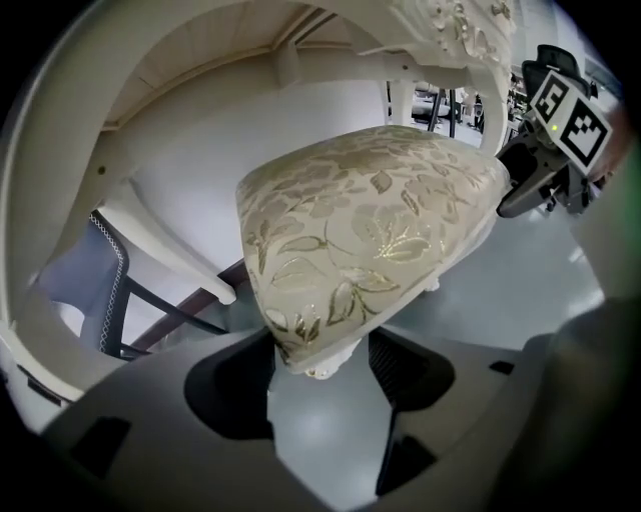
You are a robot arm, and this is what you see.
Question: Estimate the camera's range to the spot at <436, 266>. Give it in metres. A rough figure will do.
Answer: Approx. 0.08 metres

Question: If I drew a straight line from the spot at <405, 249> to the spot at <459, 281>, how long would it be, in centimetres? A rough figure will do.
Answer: Approx. 44 centimetres

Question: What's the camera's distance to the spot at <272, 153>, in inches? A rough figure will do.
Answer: Approx. 14 inches

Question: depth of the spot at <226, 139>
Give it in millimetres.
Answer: Approx. 277 millimetres

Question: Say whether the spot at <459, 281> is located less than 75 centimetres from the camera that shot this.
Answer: Yes

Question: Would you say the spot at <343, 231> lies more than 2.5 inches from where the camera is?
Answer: Yes

